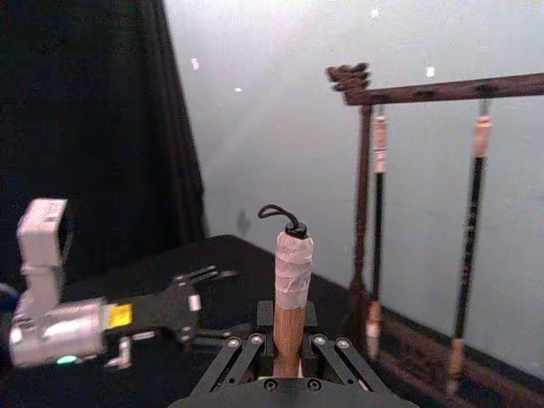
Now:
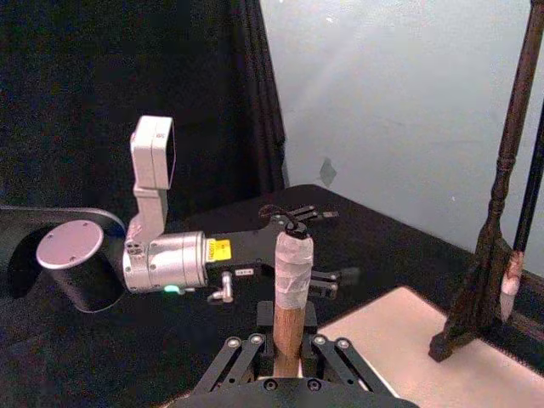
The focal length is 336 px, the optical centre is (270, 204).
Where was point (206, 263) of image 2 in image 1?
[105, 330]
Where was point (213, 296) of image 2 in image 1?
[110, 363]
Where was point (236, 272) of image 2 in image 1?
[136, 336]
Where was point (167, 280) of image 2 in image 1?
[62, 351]
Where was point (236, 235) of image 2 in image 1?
[139, 299]
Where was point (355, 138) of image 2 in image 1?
[265, 194]
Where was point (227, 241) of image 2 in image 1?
[128, 306]
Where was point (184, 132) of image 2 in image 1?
[99, 185]
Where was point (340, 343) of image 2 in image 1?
on the gripper
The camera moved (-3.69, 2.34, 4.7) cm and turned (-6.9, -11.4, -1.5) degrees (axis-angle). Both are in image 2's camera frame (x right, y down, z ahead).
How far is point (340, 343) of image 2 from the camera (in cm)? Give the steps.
Same point in image 1: it moves with the camera, so can't triangulate
Depth ≈ 12.9 cm
